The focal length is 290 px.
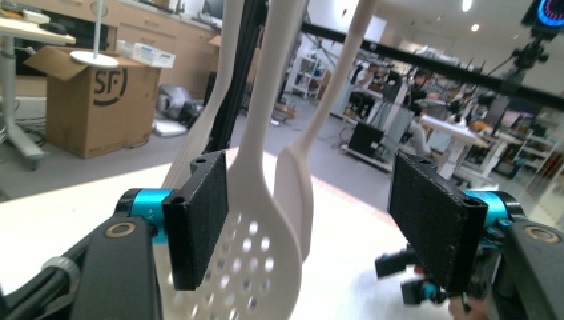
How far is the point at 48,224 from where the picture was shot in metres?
0.308

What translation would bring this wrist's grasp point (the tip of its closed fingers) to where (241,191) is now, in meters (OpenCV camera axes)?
(-0.032, 0.010, 0.045)

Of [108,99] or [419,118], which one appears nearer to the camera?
[108,99]

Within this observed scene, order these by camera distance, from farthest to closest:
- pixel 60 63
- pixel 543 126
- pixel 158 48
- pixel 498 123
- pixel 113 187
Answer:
1. pixel 543 126
2. pixel 498 123
3. pixel 158 48
4. pixel 60 63
5. pixel 113 187

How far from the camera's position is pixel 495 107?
3361 mm

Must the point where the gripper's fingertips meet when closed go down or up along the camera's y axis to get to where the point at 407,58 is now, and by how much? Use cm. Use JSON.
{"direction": "up", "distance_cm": 35.3}

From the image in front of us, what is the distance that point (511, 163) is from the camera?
457.2cm

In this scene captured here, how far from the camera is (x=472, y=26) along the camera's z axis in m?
3.968

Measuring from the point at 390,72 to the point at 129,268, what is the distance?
381.2 cm

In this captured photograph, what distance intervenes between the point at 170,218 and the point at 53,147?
194.8cm

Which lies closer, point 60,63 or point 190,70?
point 60,63

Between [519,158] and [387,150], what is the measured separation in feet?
9.711

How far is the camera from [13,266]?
25.6 centimetres

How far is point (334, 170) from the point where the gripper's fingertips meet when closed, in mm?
2566

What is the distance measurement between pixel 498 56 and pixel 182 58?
4149mm

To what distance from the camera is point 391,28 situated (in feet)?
14.251

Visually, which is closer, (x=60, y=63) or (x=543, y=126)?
(x=60, y=63)

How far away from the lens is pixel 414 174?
9.1 cm

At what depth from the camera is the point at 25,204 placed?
340 millimetres

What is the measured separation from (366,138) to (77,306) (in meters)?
3.069

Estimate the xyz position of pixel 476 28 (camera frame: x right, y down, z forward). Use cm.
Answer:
(269.5, -181.2, 396.1)

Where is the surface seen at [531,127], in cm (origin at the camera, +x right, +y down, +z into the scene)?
(382.3, -49.7, 439.1)

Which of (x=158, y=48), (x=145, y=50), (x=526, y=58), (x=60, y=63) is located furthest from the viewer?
(x=158, y=48)

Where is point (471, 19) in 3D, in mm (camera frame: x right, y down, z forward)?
(2618, -1939, 3957)

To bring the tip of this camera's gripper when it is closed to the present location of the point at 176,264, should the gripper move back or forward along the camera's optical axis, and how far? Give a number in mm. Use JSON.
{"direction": "back", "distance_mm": 41}

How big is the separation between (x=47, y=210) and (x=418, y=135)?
3516 millimetres

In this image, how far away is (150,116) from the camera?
1.898 m
